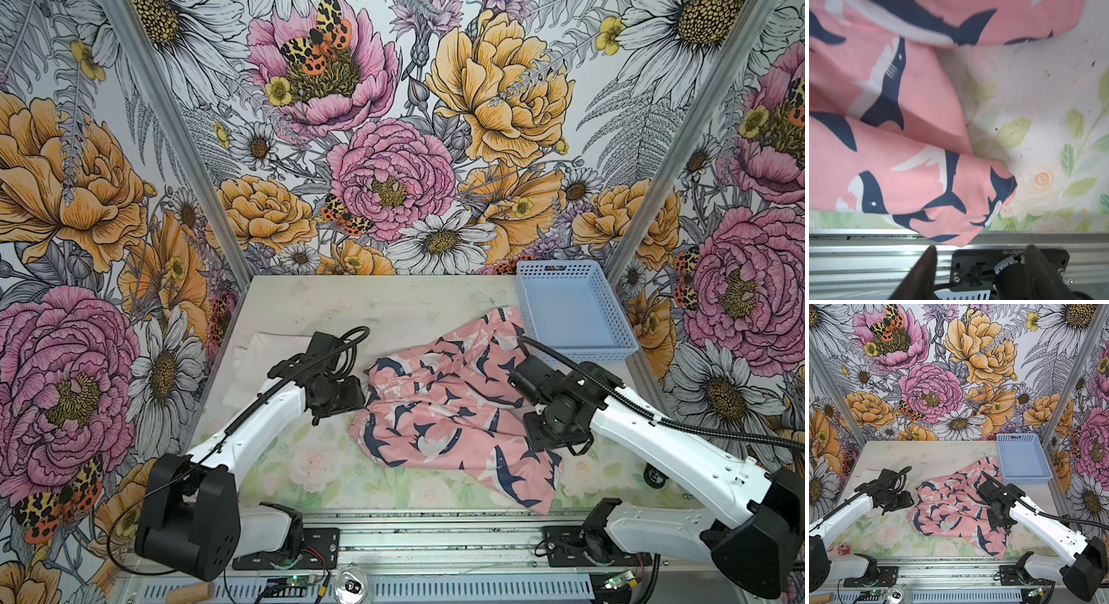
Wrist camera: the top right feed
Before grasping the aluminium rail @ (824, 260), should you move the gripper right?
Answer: no
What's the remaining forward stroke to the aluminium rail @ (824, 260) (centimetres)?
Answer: 8.5 cm
